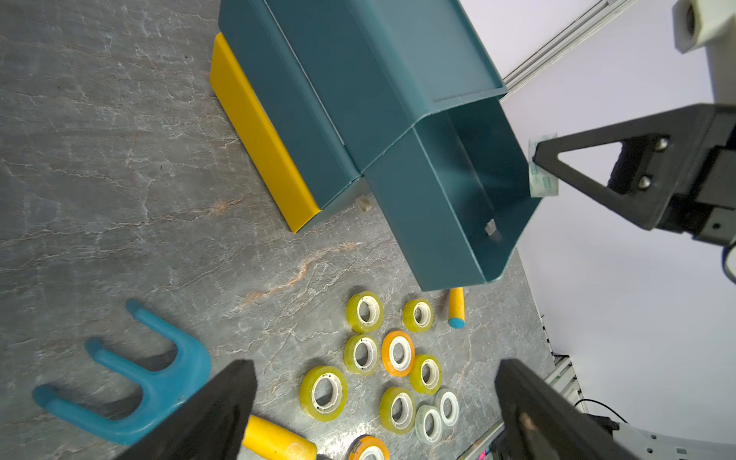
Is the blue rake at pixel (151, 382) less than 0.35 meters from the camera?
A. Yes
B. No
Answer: A. Yes
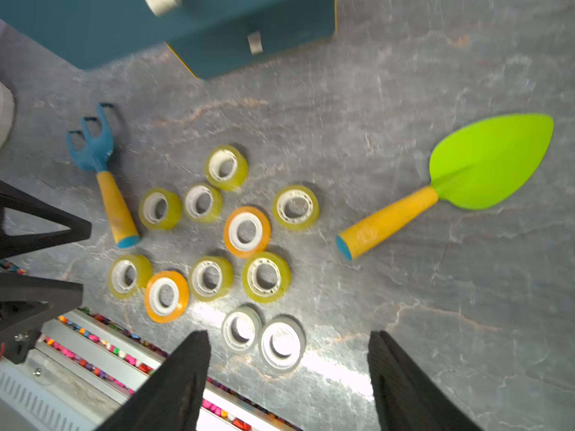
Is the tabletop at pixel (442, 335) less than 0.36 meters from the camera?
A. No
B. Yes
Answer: B. Yes
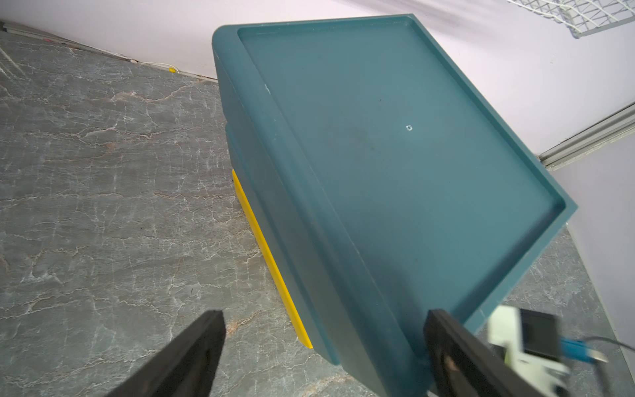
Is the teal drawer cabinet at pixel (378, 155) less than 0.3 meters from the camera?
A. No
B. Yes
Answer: B. Yes
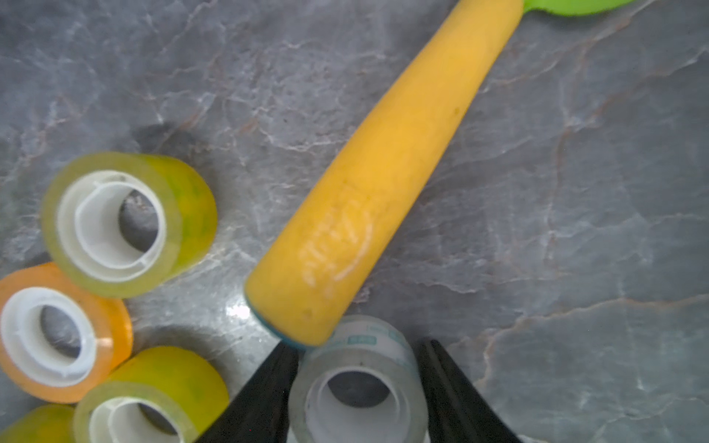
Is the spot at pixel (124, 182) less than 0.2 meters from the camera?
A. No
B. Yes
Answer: B. Yes
